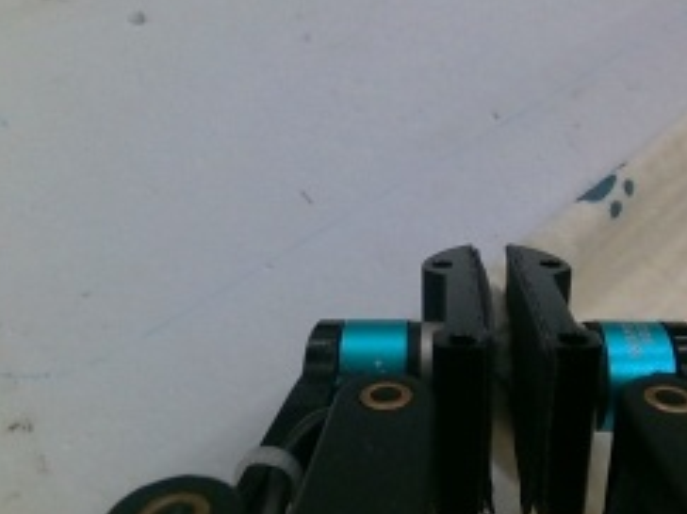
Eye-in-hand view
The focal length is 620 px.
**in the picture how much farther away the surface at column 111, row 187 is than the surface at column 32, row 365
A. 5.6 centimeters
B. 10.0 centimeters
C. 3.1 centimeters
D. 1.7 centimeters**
C

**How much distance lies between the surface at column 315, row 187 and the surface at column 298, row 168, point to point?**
0.9 centimeters

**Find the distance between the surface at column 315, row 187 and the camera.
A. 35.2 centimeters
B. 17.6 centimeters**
B

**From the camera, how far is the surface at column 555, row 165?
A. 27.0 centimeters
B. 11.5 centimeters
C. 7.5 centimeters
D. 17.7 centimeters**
D

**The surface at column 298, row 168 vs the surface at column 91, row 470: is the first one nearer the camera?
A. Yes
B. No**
B

